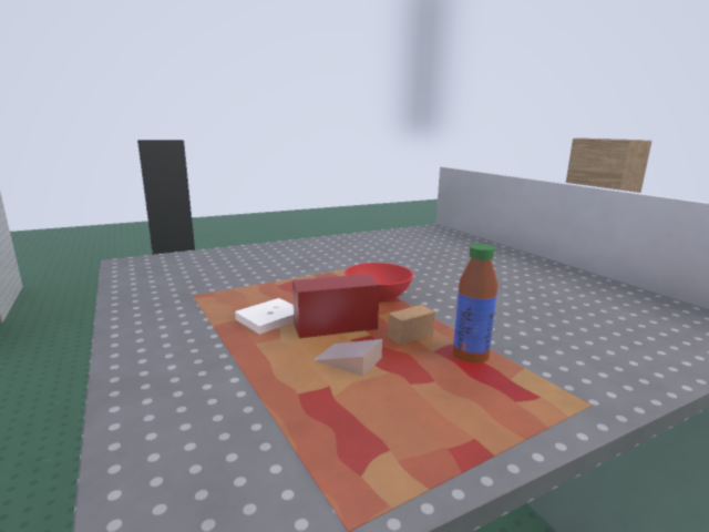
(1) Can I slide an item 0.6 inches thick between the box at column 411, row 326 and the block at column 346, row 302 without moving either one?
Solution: Yes.
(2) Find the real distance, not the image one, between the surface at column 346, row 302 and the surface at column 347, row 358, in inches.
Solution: 4.4
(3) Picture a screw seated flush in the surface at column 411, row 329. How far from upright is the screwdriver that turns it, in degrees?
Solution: 90
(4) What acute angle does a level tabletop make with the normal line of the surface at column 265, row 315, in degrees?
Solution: 88
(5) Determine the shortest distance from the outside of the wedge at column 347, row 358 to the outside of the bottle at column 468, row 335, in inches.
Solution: 3.9
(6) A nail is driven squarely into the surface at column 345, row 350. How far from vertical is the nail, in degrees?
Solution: 20
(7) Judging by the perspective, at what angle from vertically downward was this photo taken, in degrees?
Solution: 72
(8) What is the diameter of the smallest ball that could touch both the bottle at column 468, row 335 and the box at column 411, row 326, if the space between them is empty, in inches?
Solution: 1.7
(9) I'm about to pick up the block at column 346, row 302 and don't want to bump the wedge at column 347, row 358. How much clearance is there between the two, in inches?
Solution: 1.1
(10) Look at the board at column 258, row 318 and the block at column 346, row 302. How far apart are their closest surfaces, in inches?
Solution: 0.2
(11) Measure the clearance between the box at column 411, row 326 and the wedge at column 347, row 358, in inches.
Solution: 1.8
